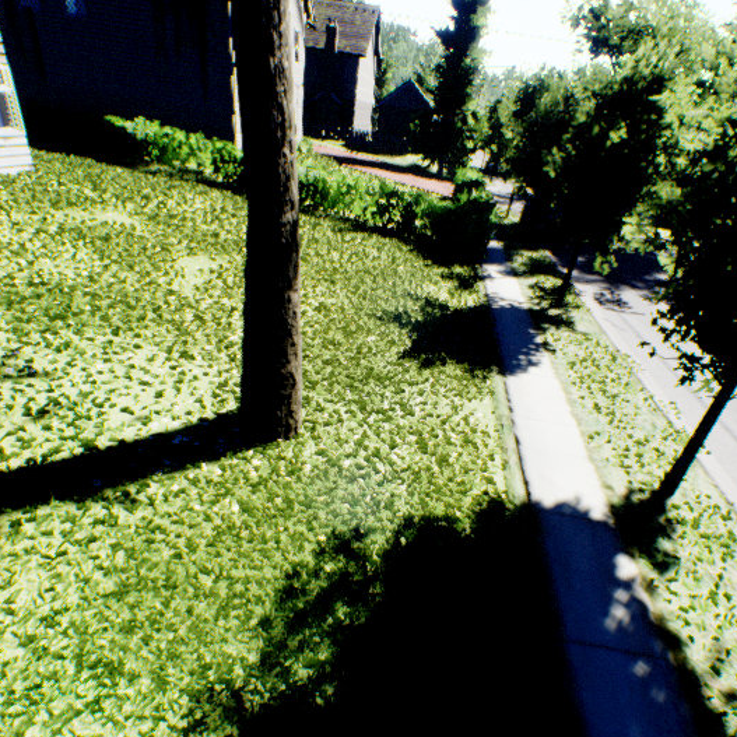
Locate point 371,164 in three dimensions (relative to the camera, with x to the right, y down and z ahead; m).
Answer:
(0.33, -15.81, 35.65)

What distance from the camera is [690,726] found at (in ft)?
12.2

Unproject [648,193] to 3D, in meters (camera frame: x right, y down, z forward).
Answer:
(6.36, -3.94, 10.09)

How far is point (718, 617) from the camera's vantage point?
4.68 meters

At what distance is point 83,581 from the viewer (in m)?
3.93

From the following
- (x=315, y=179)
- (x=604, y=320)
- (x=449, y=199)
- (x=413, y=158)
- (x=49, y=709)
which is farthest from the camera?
(x=413, y=158)

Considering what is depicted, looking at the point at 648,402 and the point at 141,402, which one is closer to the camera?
the point at 141,402

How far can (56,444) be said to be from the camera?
5147 mm

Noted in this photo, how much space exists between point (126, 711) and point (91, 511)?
198 cm

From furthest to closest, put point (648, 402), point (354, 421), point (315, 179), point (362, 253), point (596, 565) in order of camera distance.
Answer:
point (315, 179), point (362, 253), point (648, 402), point (354, 421), point (596, 565)

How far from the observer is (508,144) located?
1798cm

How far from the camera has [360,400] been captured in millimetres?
7274

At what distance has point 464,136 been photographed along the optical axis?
39188 millimetres

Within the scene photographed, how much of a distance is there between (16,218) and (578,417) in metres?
12.6

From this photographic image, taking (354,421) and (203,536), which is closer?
(203,536)

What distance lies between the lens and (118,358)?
6.77 metres

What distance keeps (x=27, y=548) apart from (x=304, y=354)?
196 inches

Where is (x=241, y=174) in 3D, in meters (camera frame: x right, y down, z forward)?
(-4.79, -7.36, 17.61)

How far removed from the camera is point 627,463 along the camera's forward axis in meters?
6.94

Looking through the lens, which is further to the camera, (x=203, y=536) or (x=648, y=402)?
(x=648, y=402)

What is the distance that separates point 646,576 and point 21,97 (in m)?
29.0

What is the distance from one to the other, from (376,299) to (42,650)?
362 inches

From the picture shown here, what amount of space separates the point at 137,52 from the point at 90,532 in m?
22.5
